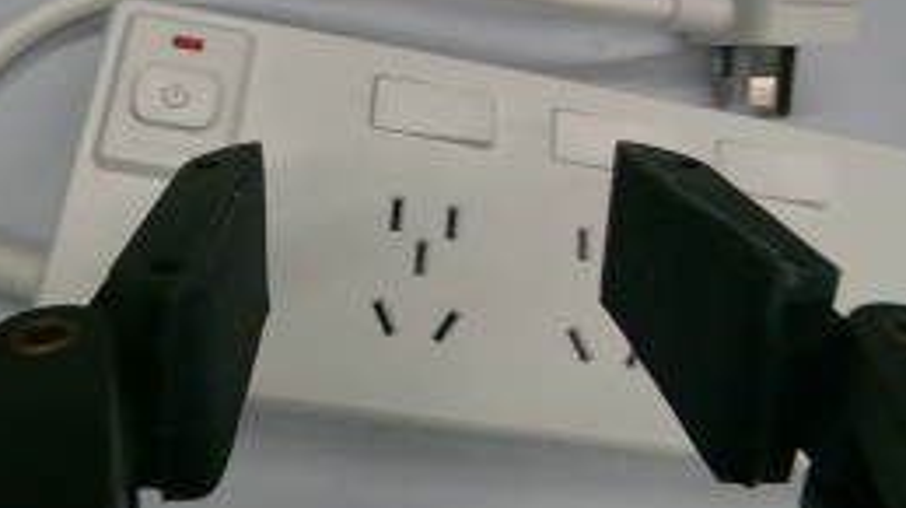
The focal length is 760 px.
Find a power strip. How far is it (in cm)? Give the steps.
Pixel: (435, 155)
Edge pixels: (467, 424), (537, 77)
Apparent size = sqrt((537 - 467)^2 + (424 - 77)^2) = 354 px
True size: about 8.3 cm
Distance from the camera = focal length * true size / apparent size = 760 * 8.3 / 354 = 17.8 cm
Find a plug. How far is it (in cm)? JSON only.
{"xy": [757, 19], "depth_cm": 19.7}
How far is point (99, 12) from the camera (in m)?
0.193
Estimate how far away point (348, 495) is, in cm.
17.1
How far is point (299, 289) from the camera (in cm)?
16.0
